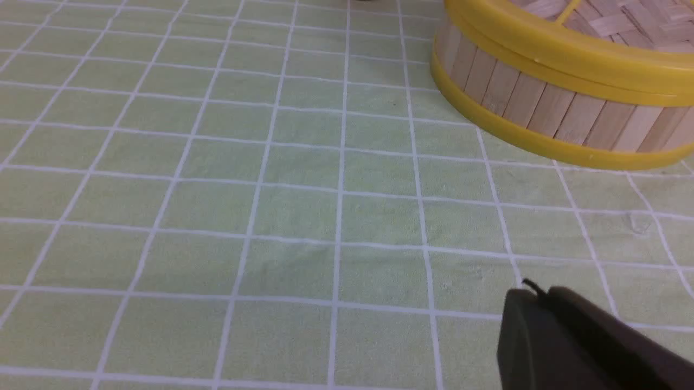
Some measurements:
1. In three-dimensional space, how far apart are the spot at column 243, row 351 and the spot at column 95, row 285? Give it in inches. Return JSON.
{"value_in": 3.1}
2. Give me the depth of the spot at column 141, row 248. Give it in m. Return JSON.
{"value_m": 0.251}
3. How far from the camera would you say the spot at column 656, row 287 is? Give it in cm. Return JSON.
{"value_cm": 26.8}
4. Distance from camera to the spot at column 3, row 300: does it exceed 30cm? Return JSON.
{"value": false}
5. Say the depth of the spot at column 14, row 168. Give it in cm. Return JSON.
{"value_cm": 28.0}
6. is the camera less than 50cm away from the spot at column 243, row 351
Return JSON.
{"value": true}
